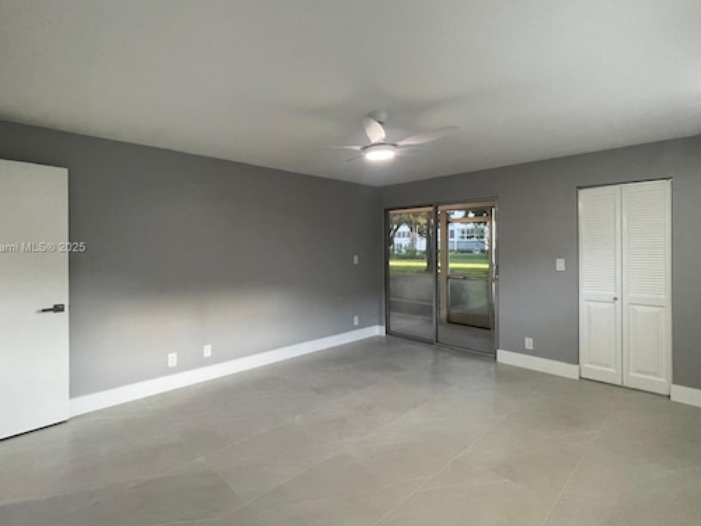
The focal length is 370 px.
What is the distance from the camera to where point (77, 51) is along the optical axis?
74.2 inches

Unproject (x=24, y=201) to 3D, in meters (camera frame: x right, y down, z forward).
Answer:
(-2.54, -0.49, 2.90)

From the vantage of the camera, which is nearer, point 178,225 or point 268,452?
point 268,452

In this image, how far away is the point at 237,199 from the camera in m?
4.35

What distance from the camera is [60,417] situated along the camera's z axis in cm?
311

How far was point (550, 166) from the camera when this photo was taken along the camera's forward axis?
13.7 ft

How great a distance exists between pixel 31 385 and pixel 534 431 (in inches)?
156

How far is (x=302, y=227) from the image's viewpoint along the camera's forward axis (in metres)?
5.04

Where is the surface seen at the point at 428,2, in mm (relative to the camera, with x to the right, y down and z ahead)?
(324, -1086, 1490)

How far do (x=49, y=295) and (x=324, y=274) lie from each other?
10.1ft

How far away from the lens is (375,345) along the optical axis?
5469 millimetres

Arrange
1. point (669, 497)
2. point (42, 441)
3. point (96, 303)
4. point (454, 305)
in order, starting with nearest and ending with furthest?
point (669, 497), point (42, 441), point (96, 303), point (454, 305)

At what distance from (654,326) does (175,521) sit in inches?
168

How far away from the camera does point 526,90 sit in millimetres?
2326

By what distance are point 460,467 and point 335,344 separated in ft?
10.5

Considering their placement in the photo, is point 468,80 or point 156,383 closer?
point 468,80

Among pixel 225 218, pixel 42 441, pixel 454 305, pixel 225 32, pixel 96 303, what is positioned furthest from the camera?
pixel 454 305

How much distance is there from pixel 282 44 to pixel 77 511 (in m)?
2.70

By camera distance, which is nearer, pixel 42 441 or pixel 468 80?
pixel 468 80

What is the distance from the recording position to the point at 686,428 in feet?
9.66

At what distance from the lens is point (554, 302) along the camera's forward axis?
4.24 m

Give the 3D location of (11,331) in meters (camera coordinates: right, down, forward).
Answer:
(-2.58, 0.52, 2.89)

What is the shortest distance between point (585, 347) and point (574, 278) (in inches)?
29.3
